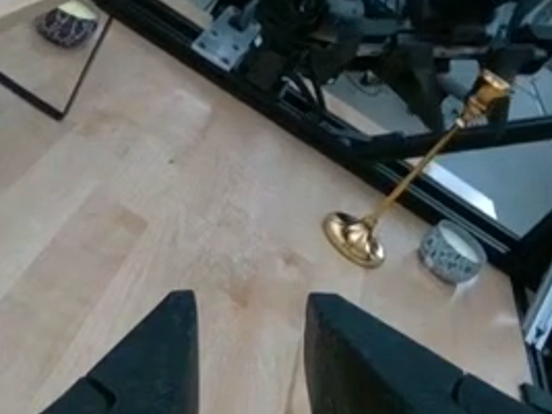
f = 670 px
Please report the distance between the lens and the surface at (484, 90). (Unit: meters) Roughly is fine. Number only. 0.56
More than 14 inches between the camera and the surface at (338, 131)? yep
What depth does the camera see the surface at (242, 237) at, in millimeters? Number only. 558
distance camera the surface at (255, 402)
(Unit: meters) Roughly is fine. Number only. 0.43
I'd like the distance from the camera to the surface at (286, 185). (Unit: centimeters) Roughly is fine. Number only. 66
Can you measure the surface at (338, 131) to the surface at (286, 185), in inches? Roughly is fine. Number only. 6
